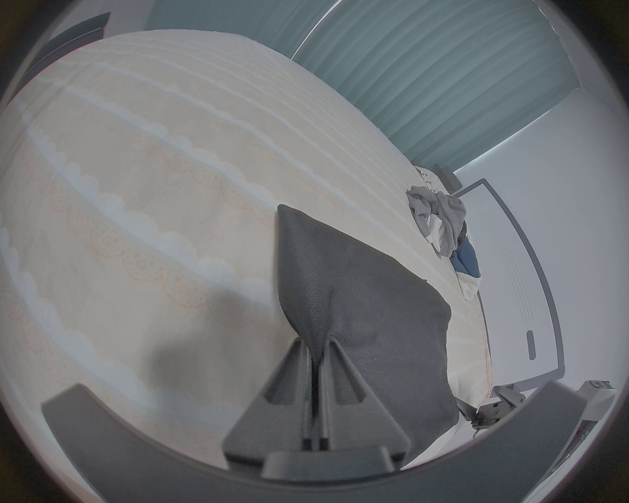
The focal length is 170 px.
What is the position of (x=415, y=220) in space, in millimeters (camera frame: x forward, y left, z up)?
(395, -265, 83)

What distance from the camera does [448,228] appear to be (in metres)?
0.39

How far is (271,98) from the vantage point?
0.23 metres

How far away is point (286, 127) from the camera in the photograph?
0.21m

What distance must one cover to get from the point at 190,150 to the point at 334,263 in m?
0.15

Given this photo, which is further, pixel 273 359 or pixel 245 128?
pixel 245 128

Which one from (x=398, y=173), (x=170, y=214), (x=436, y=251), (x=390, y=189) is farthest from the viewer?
(x=398, y=173)

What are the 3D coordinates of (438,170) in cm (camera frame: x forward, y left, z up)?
(133.8, -124.8, 81.3)

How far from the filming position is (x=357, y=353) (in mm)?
121

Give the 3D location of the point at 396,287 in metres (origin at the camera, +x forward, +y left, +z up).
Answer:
(0.185, -0.099, -0.041)

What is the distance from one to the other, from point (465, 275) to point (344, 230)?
62.5 centimetres

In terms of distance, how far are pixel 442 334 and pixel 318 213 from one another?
281mm

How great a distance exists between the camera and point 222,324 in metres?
0.08

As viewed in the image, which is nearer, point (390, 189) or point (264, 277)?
point (264, 277)

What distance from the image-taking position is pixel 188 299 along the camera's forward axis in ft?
0.25

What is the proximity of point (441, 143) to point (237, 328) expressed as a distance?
6.117 ft

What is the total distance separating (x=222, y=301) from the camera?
3.47 inches

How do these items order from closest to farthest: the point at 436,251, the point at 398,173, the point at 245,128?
1. the point at 245,128
2. the point at 436,251
3. the point at 398,173

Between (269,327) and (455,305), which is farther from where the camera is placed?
(455,305)

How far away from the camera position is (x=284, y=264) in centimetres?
11.4

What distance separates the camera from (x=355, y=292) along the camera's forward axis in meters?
0.15

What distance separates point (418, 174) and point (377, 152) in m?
0.80

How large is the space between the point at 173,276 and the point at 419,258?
367 mm
